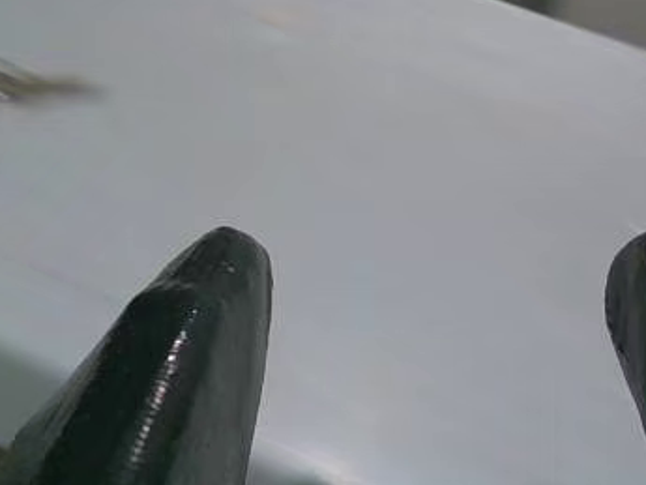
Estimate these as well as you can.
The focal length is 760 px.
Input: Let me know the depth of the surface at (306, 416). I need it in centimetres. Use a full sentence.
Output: Seen from the camera, the surface at (306, 416) lies at a depth of 19.9 cm.
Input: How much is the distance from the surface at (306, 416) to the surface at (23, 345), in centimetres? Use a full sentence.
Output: A straight line from the surface at (306, 416) to the surface at (23, 345) would be 8.0 cm long.
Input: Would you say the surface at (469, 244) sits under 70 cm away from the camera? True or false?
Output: true
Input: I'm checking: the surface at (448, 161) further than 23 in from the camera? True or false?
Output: false
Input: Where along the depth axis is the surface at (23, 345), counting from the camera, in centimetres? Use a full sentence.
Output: The range from the camera to the surface at (23, 345) is 21.2 cm.
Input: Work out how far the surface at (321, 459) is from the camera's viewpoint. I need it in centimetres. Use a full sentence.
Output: Relative to the camera, the surface at (321, 459) sits at a depth of 18.7 cm.
